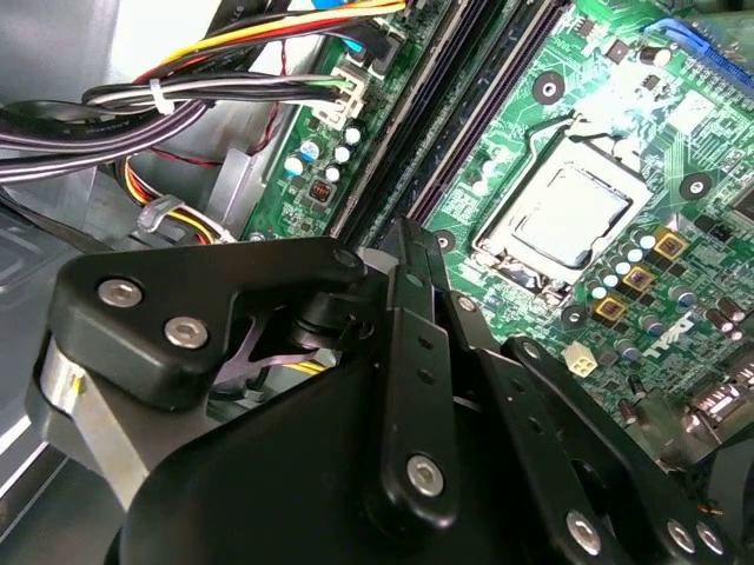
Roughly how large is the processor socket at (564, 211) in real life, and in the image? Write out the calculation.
Physical size: about 5.5 cm
Endpoints: (521, 262), (611, 158)
Apparent size = sqrt((611 - 521)^2 + (262 - 158)^2) = 138 px
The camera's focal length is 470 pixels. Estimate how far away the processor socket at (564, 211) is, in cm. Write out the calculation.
Distance from the camera = focal length * physical size / apparent size = 470 * 5.5 / 138 = 18.7 cm
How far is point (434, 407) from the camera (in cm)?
7.5
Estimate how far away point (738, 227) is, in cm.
19.6
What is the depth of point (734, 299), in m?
0.212
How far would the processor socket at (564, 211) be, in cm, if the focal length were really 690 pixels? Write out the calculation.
Distance from the camera = focal length * physical size / apparent size = 690 * 5.5 / 138 = 27.5 cm
